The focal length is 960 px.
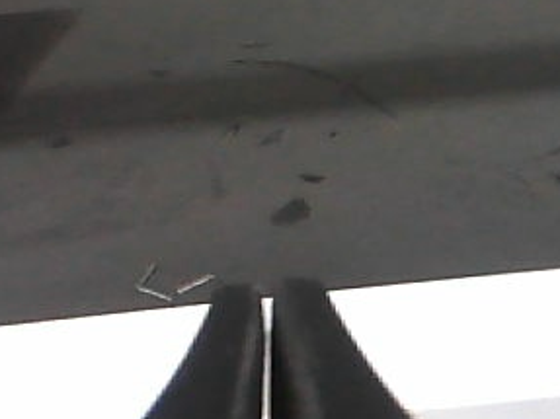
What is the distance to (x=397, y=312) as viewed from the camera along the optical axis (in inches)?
14.11

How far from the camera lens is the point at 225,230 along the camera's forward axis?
1.501 feet

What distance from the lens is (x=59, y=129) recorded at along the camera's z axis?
1.900ft

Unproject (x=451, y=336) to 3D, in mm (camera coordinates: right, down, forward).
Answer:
(61, 45, 348)

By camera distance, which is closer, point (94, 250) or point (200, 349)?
point (200, 349)

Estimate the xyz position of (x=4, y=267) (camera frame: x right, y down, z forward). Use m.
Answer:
(-0.126, 0.027, 0.442)

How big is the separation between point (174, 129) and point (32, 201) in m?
0.106

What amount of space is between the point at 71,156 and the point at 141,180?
0.058m

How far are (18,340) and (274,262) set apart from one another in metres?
0.121

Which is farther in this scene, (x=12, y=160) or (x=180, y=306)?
(x=12, y=160)

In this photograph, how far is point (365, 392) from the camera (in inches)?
3.56

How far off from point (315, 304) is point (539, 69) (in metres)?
0.538

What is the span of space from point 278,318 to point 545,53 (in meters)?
0.566

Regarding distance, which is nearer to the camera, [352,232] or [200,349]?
[200,349]

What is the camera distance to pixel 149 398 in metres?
0.333

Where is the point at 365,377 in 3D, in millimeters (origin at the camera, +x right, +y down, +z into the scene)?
(8, 16, 94)

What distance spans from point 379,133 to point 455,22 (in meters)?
0.202

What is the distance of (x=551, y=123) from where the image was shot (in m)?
0.536

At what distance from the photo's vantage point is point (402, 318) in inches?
14.00

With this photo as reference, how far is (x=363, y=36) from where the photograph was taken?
2.267ft

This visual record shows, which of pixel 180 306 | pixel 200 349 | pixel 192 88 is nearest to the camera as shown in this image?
pixel 200 349

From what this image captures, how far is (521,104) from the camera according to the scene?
564mm

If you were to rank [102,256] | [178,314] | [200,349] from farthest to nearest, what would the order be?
1. [102,256]
2. [178,314]
3. [200,349]
